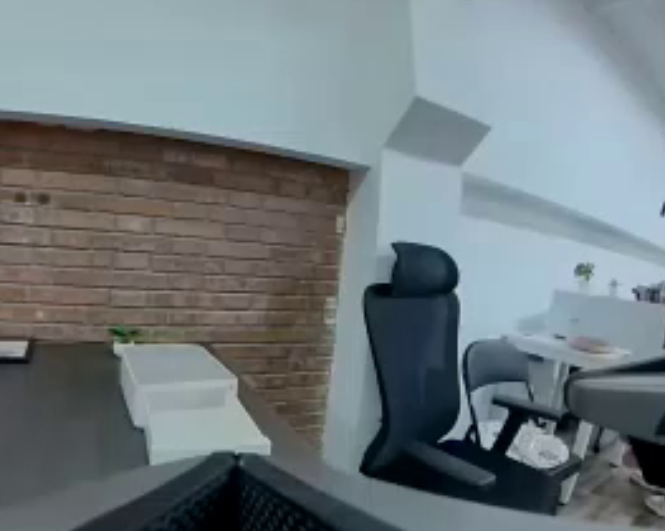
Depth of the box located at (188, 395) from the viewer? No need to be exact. 2ft
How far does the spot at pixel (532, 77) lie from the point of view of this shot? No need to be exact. 6ft
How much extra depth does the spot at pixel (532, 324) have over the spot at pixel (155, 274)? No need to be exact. 4ft
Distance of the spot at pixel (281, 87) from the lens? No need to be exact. 4ft
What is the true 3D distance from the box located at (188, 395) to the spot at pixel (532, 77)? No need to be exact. 7ft
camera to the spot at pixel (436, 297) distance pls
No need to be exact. 4ft
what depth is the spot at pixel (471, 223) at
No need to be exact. 6ft
